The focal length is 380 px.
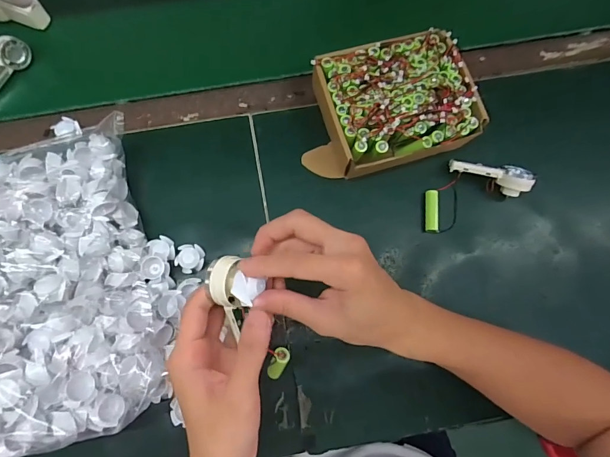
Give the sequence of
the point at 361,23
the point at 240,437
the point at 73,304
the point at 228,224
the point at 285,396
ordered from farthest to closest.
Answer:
1. the point at 361,23
2. the point at 228,224
3. the point at 285,396
4. the point at 73,304
5. the point at 240,437

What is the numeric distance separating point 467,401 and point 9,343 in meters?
0.456

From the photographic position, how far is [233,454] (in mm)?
260

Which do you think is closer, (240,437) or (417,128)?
(240,437)

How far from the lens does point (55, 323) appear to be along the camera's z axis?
34.1 cm

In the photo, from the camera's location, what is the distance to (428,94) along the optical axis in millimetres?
440

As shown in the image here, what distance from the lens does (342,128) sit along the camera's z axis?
426 mm

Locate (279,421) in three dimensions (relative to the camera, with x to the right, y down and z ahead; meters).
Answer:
(-0.028, 0.204, 0.412)

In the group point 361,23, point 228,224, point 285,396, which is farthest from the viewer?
point 361,23

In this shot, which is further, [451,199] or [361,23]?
[361,23]

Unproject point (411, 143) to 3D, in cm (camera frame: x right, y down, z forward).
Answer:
(12.5, -10.1, 44.9)

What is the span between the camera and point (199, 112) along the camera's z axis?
1.562ft

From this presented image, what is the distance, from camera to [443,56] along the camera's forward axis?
44.9cm

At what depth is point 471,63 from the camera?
1.676 ft

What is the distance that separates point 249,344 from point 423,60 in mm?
378

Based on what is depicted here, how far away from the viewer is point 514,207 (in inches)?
19.04

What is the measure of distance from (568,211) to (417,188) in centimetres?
18.7

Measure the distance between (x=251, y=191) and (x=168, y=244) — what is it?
4.69 inches

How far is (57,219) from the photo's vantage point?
0.370 metres

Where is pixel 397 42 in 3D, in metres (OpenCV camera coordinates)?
(0.111, -0.225, 0.453)

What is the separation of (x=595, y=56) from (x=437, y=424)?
51.8cm

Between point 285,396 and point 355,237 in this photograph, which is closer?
point 355,237

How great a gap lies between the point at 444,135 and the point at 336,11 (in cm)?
39.9
